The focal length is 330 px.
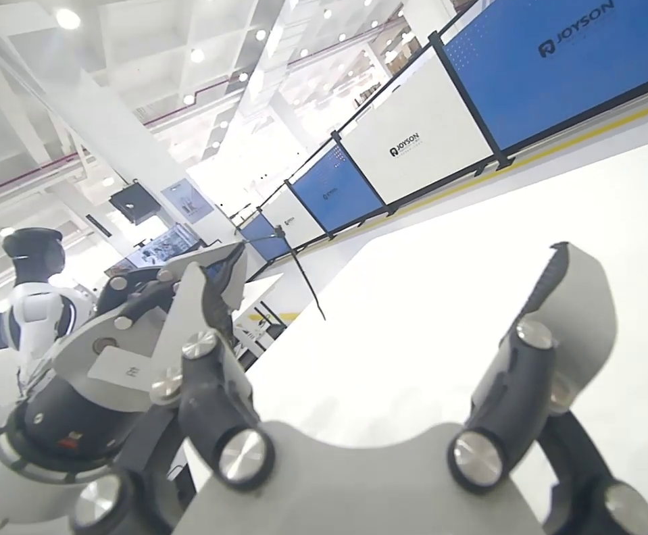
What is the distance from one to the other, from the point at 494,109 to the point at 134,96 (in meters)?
6.691

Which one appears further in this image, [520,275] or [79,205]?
[79,205]

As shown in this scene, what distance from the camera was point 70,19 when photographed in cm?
454.7

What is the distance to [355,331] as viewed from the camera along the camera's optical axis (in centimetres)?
46.4

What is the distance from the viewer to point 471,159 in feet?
7.457

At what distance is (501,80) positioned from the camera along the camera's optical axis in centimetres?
180.6

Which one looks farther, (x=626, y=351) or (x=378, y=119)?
(x=378, y=119)

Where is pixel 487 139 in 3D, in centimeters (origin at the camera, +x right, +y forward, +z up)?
(126.6, 210.6, 98.3)

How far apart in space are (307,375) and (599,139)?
6.843 feet

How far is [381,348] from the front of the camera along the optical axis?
383mm

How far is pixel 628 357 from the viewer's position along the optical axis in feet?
0.571

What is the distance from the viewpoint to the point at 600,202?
11.37 inches

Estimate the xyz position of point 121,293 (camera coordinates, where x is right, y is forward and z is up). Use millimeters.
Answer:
(-130, 224, -16)

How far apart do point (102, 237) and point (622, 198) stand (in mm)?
6967

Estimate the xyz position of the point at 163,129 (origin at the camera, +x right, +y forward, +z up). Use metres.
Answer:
(-3.101, 6.422, 2.785)

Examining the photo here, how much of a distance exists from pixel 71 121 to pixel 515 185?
5764mm

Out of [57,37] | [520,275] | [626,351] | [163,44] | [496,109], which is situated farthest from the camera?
[163,44]

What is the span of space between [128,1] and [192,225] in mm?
3505

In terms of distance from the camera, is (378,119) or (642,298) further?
(378,119)

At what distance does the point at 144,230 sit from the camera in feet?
18.164

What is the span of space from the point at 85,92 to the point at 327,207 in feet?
12.940

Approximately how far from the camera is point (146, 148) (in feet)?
16.672

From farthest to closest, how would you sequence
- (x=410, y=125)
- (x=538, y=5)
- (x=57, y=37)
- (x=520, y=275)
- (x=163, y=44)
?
1. (x=163, y=44)
2. (x=57, y=37)
3. (x=410, y=125)
4. (x=538, y=5)
5. (x=520, y=275)
